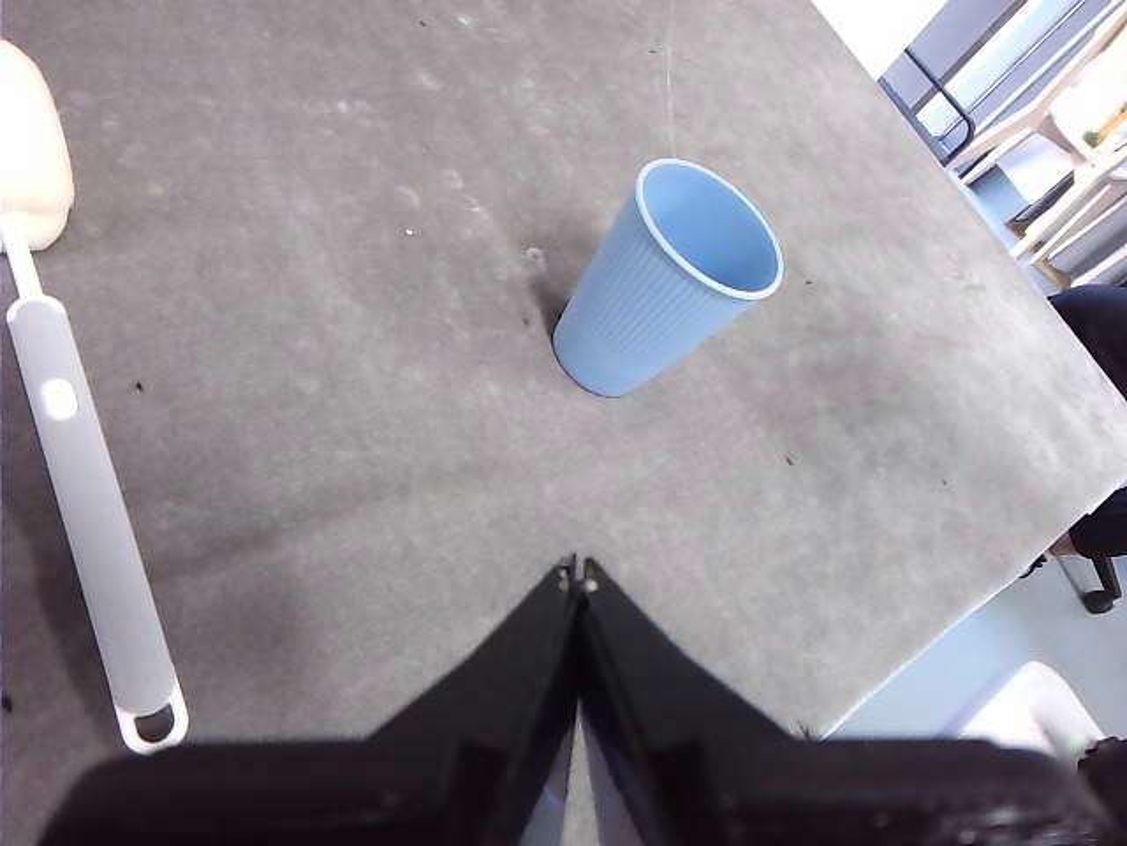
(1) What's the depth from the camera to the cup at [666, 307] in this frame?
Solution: ~14.1in
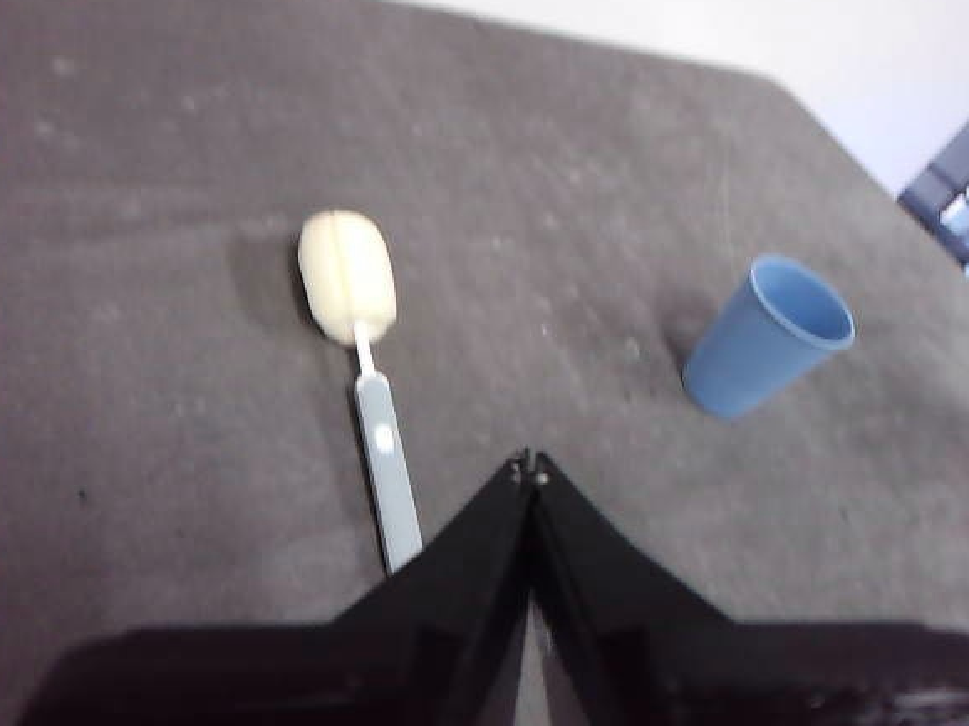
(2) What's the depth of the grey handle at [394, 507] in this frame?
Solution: ~15.2in
